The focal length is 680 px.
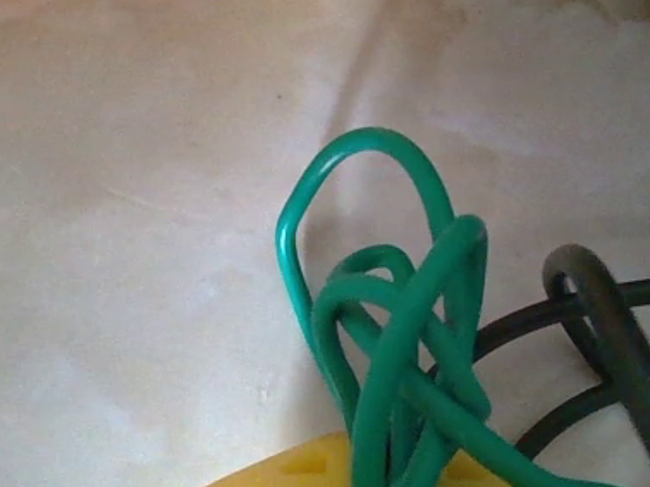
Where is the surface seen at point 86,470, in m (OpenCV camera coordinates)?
(-0.033, 0.032, 0.098)

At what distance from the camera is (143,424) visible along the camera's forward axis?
9.9 centimetres

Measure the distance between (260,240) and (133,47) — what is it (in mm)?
39

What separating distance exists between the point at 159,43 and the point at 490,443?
0.272ft

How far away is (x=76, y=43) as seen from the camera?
113mm

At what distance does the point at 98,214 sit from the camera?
0.350 ft

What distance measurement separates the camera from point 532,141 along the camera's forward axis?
0.356 feet

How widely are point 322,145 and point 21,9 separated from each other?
56mm

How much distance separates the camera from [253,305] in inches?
4.05

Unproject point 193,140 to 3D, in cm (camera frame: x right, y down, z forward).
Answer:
(-2.1, -1.6, 10.9)

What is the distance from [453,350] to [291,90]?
0.060 metres

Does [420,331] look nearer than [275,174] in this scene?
Yes

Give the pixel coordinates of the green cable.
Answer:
(413, 326)

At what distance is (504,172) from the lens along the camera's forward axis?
107 mm

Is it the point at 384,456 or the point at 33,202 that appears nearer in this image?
the point at 384,456

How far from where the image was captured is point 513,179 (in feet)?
0.351

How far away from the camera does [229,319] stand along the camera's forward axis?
102 mm
